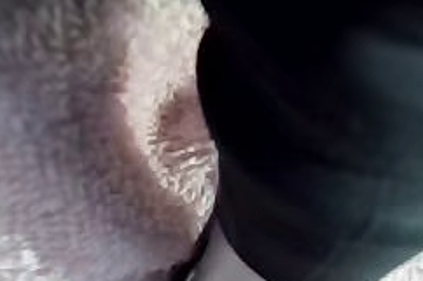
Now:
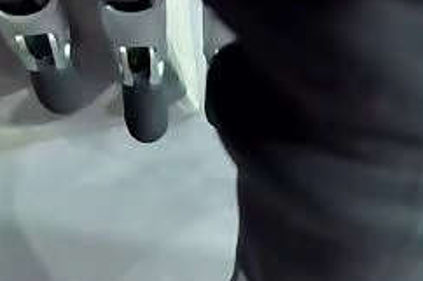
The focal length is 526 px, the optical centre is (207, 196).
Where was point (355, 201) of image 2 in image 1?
on the gripper
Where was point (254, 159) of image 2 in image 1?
on the gripper
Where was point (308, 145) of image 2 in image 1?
on the gripper
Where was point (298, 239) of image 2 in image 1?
on the gripper
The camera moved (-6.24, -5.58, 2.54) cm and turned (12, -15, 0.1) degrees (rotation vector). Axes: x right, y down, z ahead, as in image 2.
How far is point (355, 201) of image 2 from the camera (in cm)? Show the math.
In image 1: it moves with the camera, so can't triangulate
Estimated depth ≈ 6.2 cm
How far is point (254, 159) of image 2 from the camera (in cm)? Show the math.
In image 1: it moves with the camera, so can't triangulate
Estimated depth ≈ 6.7 cm
